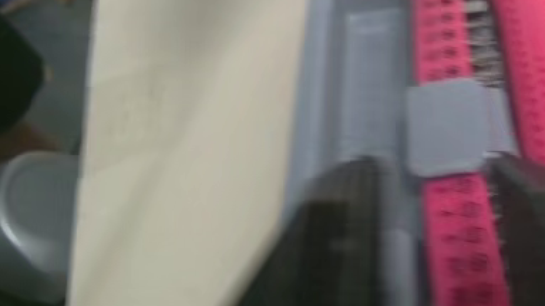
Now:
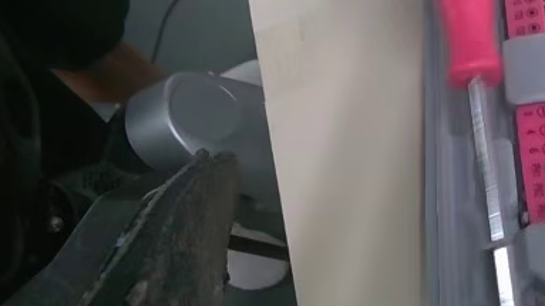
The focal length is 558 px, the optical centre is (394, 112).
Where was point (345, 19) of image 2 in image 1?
[214, 71]
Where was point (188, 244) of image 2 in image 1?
on the gripper
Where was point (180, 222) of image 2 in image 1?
on the gripper
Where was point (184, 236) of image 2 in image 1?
on the gripper
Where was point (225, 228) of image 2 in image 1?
on the gripper
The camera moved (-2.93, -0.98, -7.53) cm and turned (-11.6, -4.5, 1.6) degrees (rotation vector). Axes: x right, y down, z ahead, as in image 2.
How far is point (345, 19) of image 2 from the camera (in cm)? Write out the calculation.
Same point in image 1: (214, 71)
Lens distortion: small
With the camera's turn undone = (214, 71) rotated by (11.6, 4.5, -1.6) degrees = (253, -39)
Parallax in x = 253 - 345 = -92 px
Pixels from centre = 253 - 394 = -141 px
Depth = (focal length * move right - pixels from centre * move ahead) / parallax = (558 * (-2.93) - (-141) * (-7.53)) / (-92) = (-1634.94 - 1061.73) / (-92) = -2696.67 / (-92) = 29.3 cm
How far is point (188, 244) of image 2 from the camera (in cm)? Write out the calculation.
Same point in image 1: it moves with the camera, so can't triangulate
Depth by eye ≈ 7.5 cm
